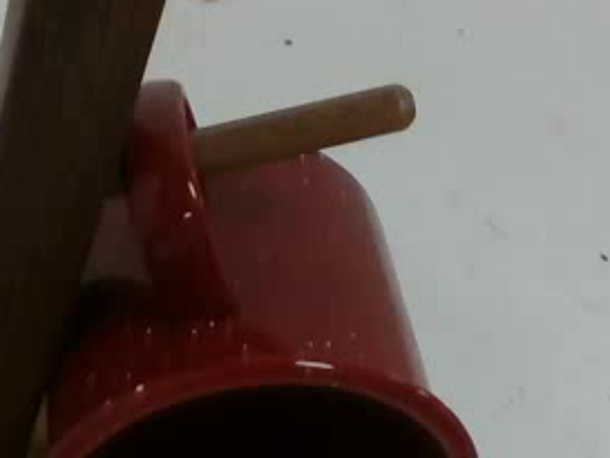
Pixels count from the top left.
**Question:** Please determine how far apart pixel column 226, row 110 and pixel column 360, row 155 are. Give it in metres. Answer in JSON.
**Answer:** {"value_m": 0.055}

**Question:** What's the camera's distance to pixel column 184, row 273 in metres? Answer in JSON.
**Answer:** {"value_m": 0.267}

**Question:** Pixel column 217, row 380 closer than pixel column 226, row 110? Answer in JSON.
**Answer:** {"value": true}

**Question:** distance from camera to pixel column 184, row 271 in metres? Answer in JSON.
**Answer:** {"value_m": 0.266}

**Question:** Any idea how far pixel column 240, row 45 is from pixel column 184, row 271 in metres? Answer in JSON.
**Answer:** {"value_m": 0.297}

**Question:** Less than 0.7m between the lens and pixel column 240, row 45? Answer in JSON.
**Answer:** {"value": true}

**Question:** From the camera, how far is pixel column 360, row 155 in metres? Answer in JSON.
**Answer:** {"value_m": 0.528}

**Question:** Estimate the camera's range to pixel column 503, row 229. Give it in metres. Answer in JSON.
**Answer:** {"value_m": 0.525}

